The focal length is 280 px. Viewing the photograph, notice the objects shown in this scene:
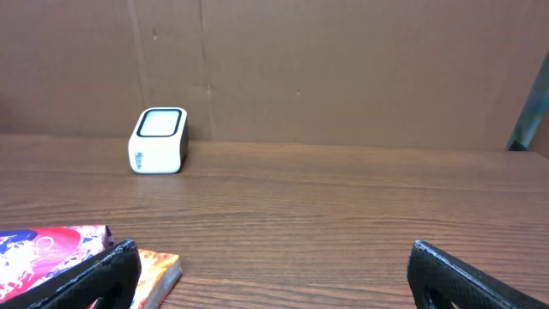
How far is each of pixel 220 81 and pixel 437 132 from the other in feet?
1.599

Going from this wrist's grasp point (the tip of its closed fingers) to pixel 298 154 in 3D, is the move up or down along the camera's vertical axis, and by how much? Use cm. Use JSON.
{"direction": "up", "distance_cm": 3.2}

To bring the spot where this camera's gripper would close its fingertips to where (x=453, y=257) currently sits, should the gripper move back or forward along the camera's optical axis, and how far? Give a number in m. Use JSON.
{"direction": "back", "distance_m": 0.018}

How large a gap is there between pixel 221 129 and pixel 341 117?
0.270 m

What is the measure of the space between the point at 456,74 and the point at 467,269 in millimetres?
616

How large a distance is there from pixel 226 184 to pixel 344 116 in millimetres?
302

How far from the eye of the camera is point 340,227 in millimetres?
385

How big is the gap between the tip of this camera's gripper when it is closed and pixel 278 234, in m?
0.285

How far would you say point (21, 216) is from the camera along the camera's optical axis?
39.2 cm

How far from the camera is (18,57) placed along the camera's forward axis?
0.597 m

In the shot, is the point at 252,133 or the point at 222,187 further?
the point at 252,133

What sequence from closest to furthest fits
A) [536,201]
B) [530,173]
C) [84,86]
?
[536,201]
[530,173]
[84,86]

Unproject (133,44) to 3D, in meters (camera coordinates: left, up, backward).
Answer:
(0.286, 0.225, -0.569)

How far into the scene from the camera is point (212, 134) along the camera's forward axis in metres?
0.644

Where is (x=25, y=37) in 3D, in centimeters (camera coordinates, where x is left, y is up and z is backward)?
(51.6, 24.2, -57.7)

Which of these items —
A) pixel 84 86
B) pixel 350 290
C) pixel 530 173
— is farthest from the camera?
pixel 84 86

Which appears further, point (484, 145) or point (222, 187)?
point (484, 145)

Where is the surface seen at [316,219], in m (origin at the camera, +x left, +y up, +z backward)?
(-0.064, -0.094, -0.399)

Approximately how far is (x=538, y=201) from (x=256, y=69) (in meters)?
0.546

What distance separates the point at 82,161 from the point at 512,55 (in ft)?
2.846

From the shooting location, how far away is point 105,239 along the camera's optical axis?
27.6cm

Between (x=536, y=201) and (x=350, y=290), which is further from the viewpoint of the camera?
(x=536, y=201)

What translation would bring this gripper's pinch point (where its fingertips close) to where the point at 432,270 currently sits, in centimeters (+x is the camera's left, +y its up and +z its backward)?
(-4.7, 0.1, 1.5)

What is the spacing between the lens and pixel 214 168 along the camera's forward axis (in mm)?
528

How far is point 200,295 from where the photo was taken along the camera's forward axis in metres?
0.286

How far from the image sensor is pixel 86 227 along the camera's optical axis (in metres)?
0.287

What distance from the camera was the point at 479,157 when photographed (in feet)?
1.947
